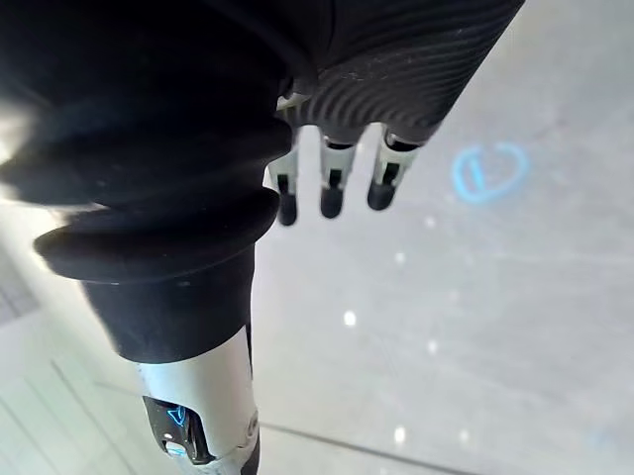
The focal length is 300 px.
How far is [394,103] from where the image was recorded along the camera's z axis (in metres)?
0.08

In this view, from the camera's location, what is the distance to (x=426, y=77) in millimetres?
74

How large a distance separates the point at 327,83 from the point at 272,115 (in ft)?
0.08

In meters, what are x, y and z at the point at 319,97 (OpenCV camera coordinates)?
(0.003, -0.041, 0.081)

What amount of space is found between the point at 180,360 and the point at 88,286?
26 mm

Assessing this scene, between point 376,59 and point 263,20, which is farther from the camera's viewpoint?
point 376,59

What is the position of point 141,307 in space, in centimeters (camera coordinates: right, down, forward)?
(-3.5, 1.2, 6.3)

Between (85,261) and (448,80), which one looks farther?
(448,80)

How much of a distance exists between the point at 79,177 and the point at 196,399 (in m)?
0.06

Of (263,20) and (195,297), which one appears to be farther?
(195,297)

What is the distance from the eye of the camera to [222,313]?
0.236ft

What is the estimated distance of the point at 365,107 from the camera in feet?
0.28

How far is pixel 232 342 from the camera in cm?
7.8

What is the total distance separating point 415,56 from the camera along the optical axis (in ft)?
0.22

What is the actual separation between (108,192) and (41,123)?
1.2 cm

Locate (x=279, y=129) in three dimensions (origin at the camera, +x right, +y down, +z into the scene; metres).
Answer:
(-0.006, -0.024, 0.060)

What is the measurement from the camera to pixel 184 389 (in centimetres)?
7.4

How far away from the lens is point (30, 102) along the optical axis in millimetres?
39

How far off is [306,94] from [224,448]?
9.5 centimetres

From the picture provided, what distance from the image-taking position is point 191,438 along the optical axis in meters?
0.08

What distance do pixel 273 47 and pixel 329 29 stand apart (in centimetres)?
1.3
